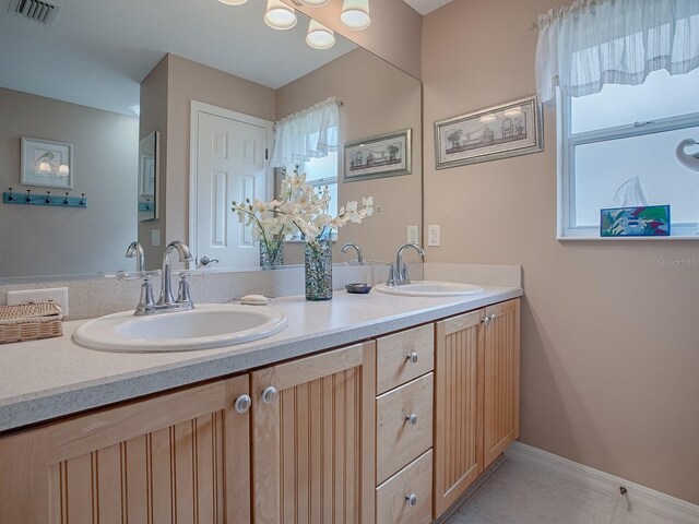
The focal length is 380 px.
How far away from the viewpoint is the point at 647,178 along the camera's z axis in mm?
1564

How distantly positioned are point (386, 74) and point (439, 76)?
1.07 feet

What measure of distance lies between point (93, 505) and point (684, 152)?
6.62 feet

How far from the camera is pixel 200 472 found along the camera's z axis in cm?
71

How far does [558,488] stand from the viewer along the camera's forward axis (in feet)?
5.41

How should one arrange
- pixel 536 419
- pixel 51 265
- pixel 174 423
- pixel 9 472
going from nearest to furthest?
pixel 9 472, pixel 174 423, pixel 51 265, pixel 536 419

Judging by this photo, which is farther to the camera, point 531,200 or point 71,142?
point 531,200

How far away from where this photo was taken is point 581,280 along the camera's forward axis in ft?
5.47

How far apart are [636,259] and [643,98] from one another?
665mm

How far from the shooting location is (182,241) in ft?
4.17

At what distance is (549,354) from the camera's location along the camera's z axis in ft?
5.83

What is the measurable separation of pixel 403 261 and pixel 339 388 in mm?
1327

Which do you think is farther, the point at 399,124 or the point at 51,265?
the point at 399,124

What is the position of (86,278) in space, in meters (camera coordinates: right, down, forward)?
(-0.73, 0.05, 1.07)

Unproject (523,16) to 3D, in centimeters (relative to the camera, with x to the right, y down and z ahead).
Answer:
(82, -116, 182)

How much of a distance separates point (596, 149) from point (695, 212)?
450 mm

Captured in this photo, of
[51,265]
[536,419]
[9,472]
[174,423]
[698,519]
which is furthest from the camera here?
[536,419]

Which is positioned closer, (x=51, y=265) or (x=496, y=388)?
(x=51, y=265)

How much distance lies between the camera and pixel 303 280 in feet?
5.28

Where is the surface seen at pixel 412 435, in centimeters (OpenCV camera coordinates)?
(19, 53, 119)

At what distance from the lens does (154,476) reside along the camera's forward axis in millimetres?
656

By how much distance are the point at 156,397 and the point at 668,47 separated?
194 cm

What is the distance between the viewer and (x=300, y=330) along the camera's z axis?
0.91 metres
